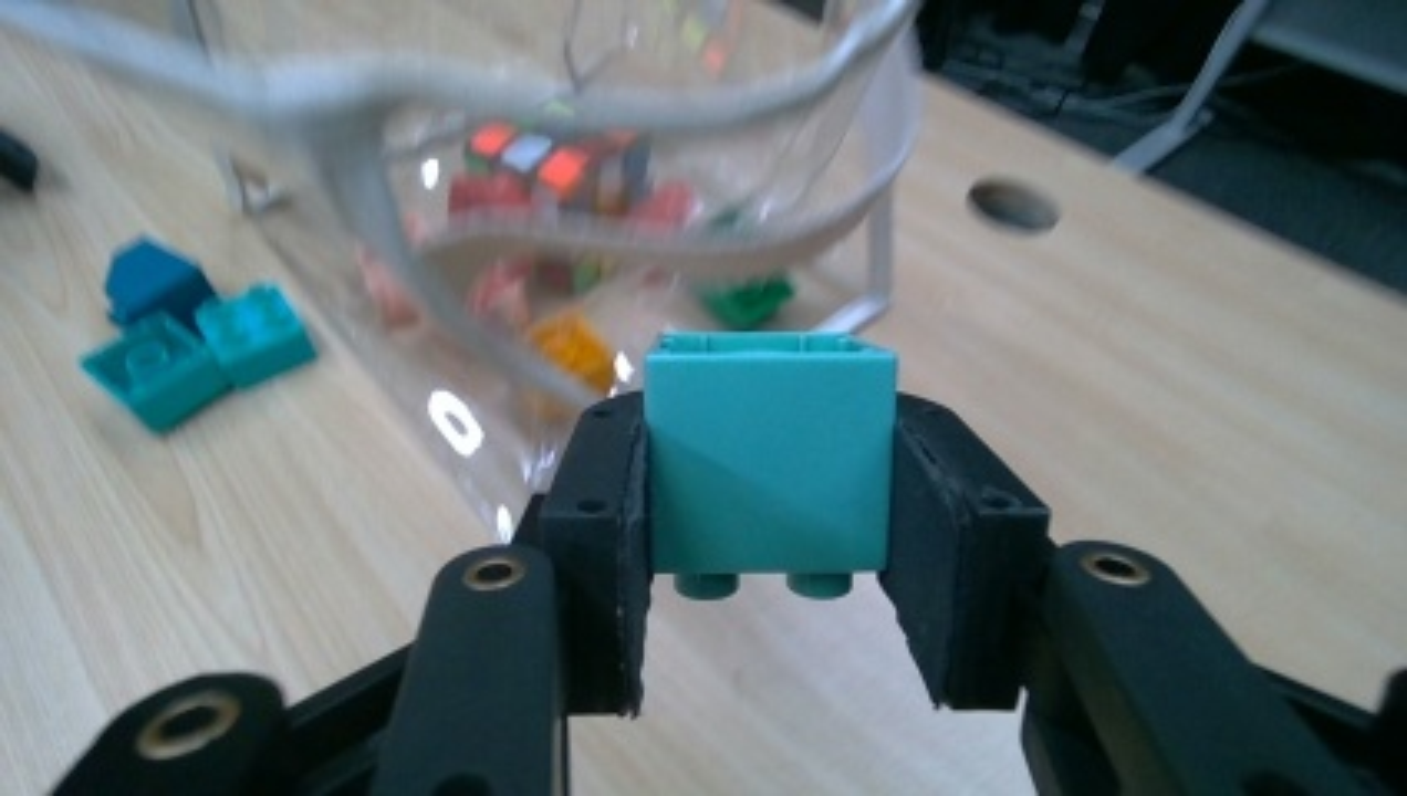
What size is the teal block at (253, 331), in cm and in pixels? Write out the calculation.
Real size ≈ 3.3 cm
Endpoints: (239, 299), (272, 372)
Size in pixels = √((272 - 239)² + (372 - 299)²) = 80 px
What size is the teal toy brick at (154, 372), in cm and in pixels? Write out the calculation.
Real size ≈ 3.8 cm
Endpoints: (127, 332), (185, 418)
Size in pixels = √((185 - 127)² + (418 - 332)²) = 104 px
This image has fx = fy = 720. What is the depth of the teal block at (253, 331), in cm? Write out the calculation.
Depth = focal length · real size / size in pixels = 720 · 3.3 / 80 = 29.7 cm
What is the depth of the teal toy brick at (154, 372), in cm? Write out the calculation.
Depth = focal length · real size / size in pixels = 720 · 3.8 / 104 = 26.3 cm
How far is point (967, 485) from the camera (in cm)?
7.2
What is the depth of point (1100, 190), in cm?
40.8
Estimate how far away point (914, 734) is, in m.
0.217
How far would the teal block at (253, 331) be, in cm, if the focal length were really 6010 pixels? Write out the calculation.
Depth = focal length · real size / size in pixels = 6010 · 3.3 / 80 = 247.9 cm
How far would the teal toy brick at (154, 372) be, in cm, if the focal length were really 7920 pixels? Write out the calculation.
Depth = focal length · real size / size in pixels = 7920 · 3.8 / 104 = 289.4 cm
